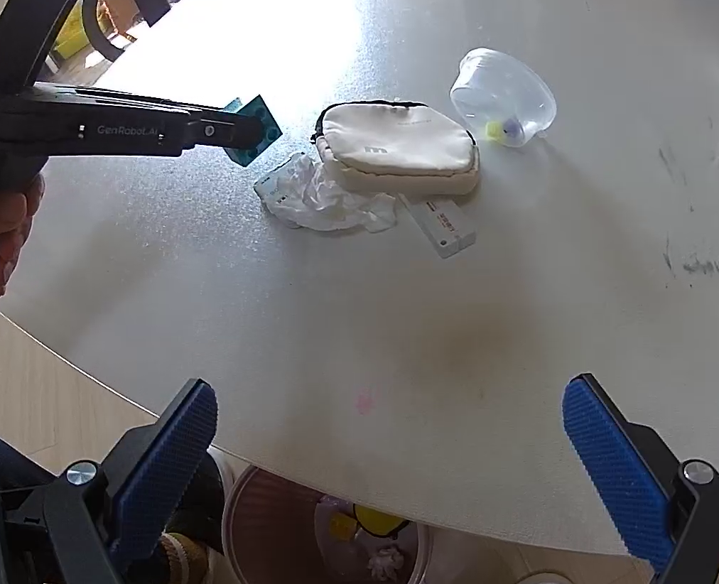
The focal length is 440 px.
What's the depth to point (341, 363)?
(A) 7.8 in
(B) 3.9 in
A
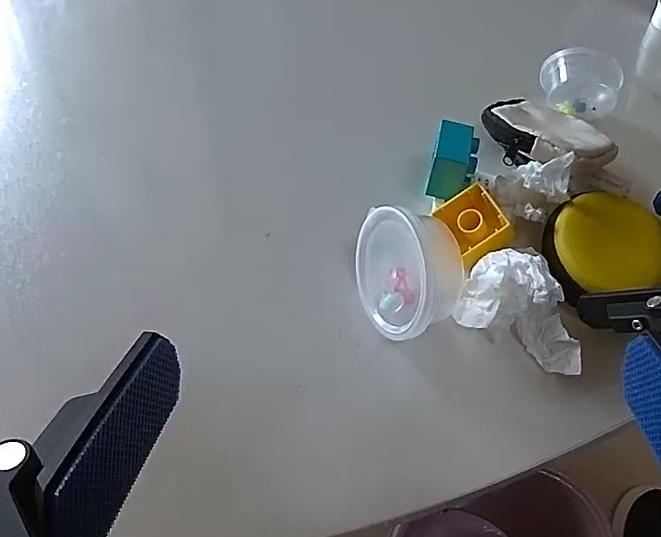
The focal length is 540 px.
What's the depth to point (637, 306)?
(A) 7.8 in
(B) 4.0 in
A
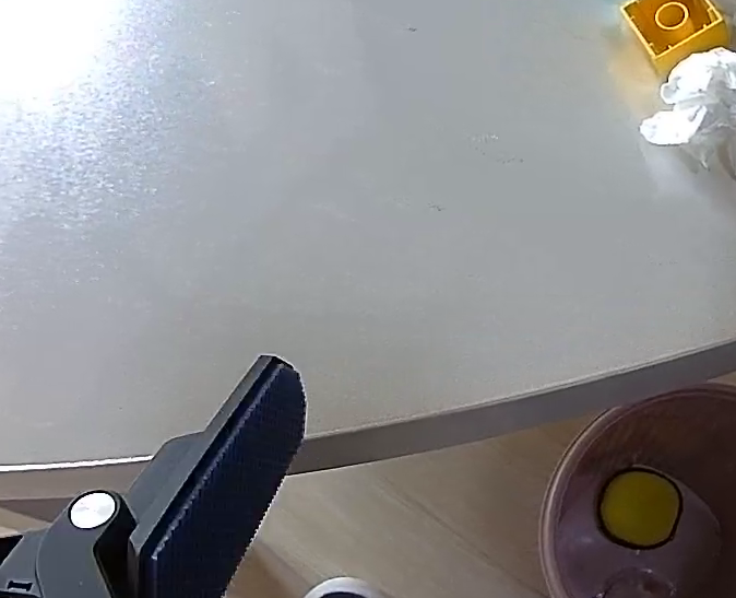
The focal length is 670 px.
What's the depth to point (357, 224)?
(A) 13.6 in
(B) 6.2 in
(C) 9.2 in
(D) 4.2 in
C
